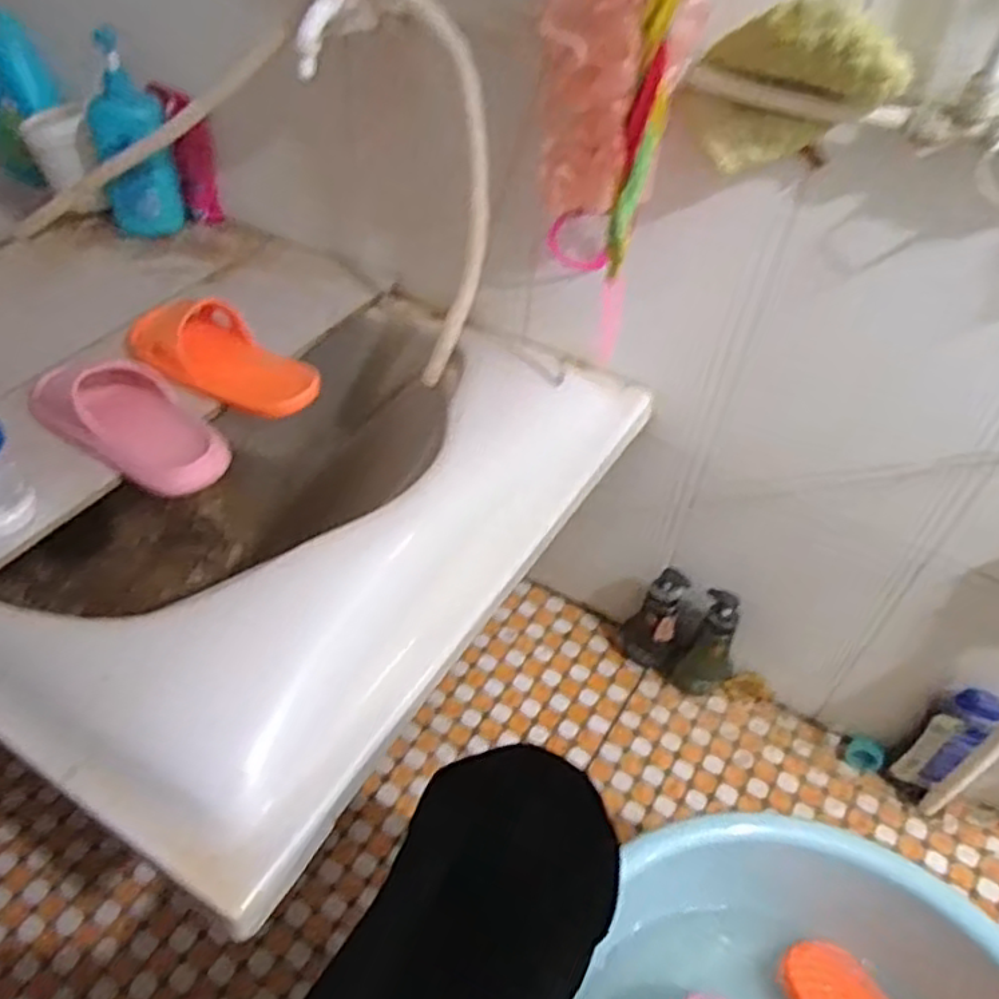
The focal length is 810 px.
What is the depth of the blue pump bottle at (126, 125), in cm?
105.9
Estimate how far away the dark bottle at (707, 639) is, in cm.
109.0
